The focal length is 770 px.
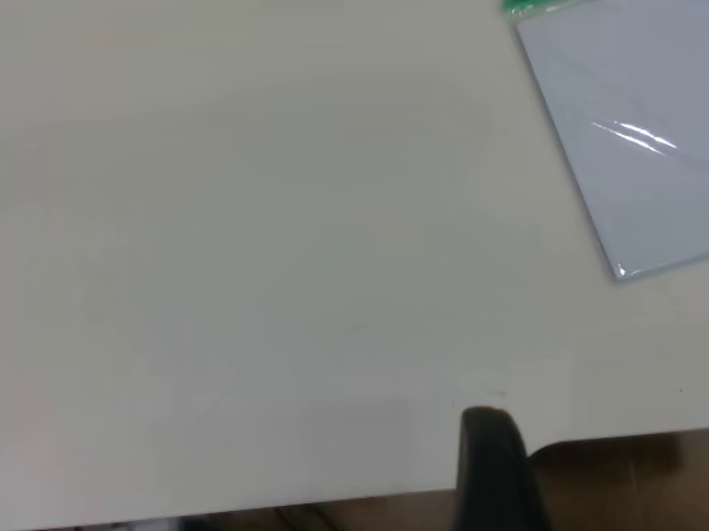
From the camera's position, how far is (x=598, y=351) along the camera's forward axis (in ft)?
1.771

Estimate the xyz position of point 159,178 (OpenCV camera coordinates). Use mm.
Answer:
(-145, -65, 576)

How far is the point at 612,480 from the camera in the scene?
128.5 cm

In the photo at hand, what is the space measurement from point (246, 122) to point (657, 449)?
1015mm

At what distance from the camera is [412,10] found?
607 mm

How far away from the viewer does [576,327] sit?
0.544 m

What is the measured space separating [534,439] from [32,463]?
0.341m

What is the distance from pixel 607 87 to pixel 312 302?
10.76 inches

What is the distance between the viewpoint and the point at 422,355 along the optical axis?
54.1cm

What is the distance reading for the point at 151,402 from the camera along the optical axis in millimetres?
534

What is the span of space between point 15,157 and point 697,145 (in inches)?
19.77

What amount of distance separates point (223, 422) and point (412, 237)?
7.40 inches

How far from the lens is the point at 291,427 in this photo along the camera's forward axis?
529 mm

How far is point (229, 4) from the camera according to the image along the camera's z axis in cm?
61.0

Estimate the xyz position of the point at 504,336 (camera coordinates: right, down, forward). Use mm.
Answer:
(106, 50, 543)

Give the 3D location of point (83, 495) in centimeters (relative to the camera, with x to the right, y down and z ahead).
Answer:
(-18.2, 15.5, 51.9)

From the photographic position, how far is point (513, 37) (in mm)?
602

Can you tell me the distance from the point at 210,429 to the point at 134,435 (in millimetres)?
52
